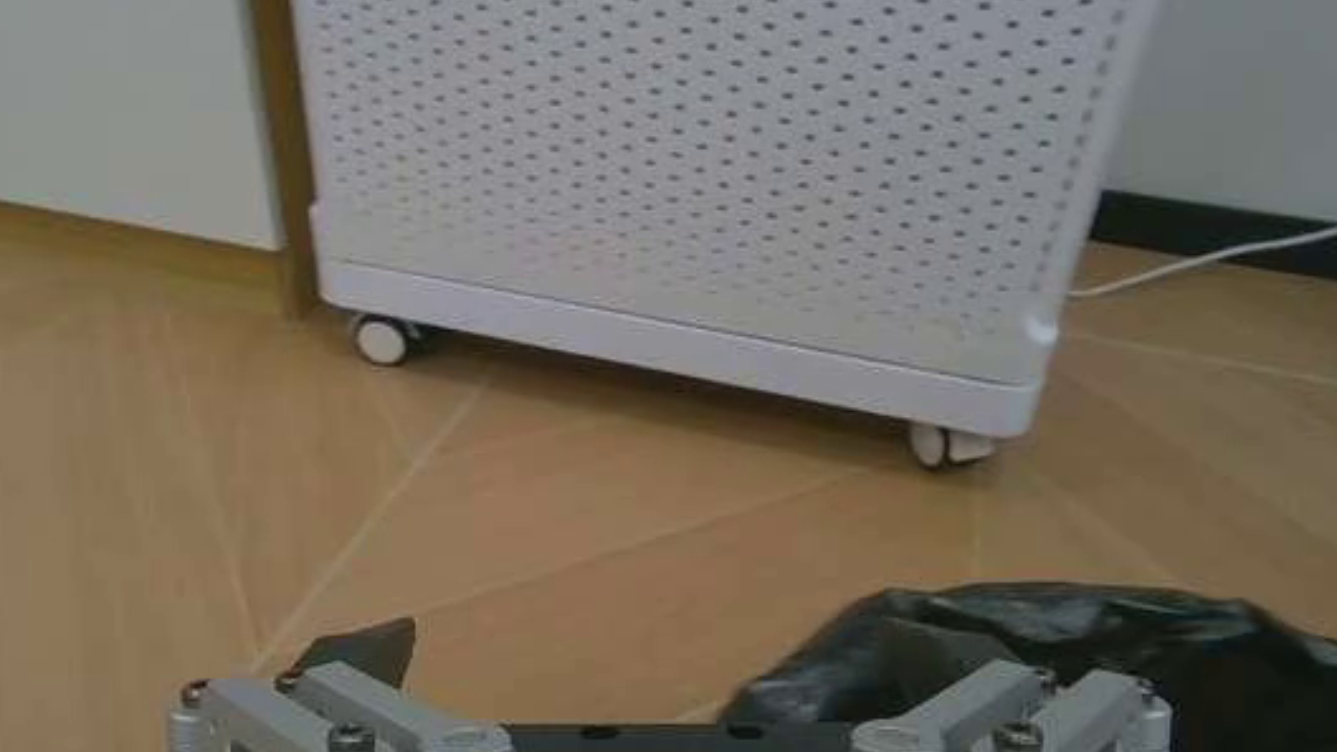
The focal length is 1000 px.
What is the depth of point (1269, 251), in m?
1.042
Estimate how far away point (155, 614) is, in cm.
61.9
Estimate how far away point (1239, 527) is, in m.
0.710
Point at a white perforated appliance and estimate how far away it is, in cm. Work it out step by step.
Pixel: (728, 84)
Endpoints: (310, 125), (1115, 125)
Size in the image = 1115 - 310 = 805 px
True size ≈ 54.1 cm
Depth = focal length × true size / size in the image = 1000 × 54.1 / 805 = 67.2 cm
